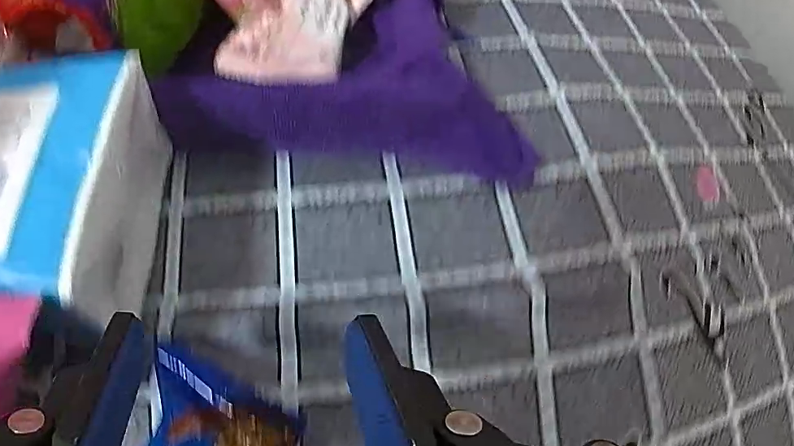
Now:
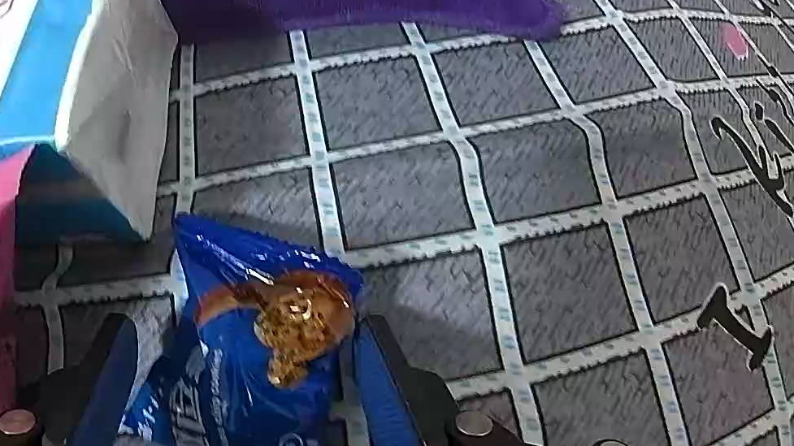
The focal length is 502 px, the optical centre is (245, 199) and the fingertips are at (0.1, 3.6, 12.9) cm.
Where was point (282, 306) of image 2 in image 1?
[238, 433]
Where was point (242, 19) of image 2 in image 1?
[233, 139]
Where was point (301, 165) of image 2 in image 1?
[271, 300]
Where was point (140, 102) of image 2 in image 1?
[133, 228]
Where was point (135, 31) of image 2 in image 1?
[133, 166]
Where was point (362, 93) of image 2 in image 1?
[334, 231]
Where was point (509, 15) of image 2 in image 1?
[484, 160]
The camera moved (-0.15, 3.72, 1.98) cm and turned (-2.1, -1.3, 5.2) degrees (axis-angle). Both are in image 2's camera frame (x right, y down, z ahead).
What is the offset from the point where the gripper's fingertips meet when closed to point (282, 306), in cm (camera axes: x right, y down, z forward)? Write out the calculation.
In image 1: (238, 433)
Lens distortion: too large to triangulate
Depth by eye: about 11.3 cm
Right of the camera = (x - centre x) * depth / focal length = (282 - 245) * 11.3 / 502 = 0.8 cm
Down from the camera = (y - centre y) * depth / focal length = (306 - 199) * 11.3 / 502 = 2.4 cm
From the fingertips = (right, down, depth) - fingertips = (0.8, 2.4, 11.3) - (0.1, 3.6, 12.9) = (0.7, -1.2, -1.6) cm
Would the fingertips close on that exact spot? maybe
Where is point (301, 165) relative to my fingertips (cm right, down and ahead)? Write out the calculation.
In image 1: (271, 300)
Lens distortion: small
Without the rotation = (271, 300) rotated by (2.1, 1.3, -5.2) degrees = (290, 278)
Parallax in y = 278 - 165 = 113 px
Pixels from centre = 278 - 199 = 79 px
Depth = (focal length * move down - pixels from centre * move ahead) / parallax = (502 * 3.72 - 79 * 1.98) / 113 = (1867.44 - 156.42) / 113 = 1711.02 / 113 = 15.1 cm
Right of the camera = (x - centre x) * depth / focal length = (301 - 245) * 15.1 / 502 = 1.7 cm
Down from the camera = (y - centre y) * depth / focal length = (165 - 199) * 15.1 / 502 = -1.0 cm
From the fingertips = (right, down, depth) - fingertips = (1.7, -1.0, 15.1) - (0.1, 3.6, 12.9) = (1.6, -4.6, 2.2) cm
Would the fingertips close on that exact spot? no
